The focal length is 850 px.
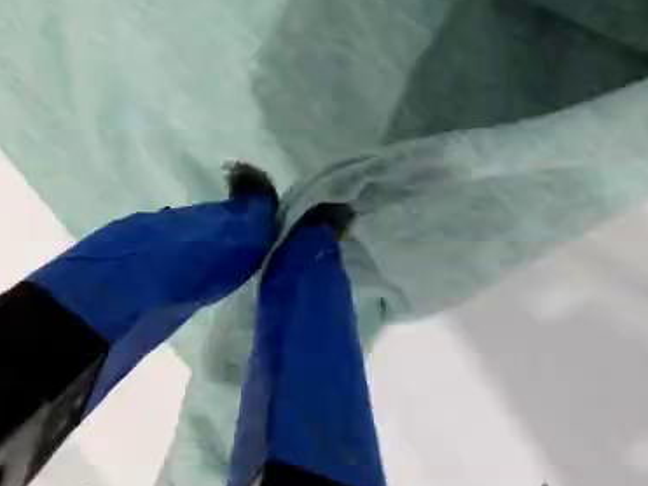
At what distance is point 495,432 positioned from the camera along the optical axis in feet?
0.754

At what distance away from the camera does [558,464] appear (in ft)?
0.736

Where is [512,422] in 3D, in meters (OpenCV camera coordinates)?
(0.049, 0.047, 0.226)

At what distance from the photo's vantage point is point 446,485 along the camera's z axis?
0.813 ft

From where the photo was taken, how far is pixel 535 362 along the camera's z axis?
21.7cm

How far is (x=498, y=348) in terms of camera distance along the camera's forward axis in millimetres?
221

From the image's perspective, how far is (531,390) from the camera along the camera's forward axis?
0.719 ft

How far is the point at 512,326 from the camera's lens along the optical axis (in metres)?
0.217

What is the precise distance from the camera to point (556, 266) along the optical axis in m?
0.207

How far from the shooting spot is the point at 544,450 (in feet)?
0.737
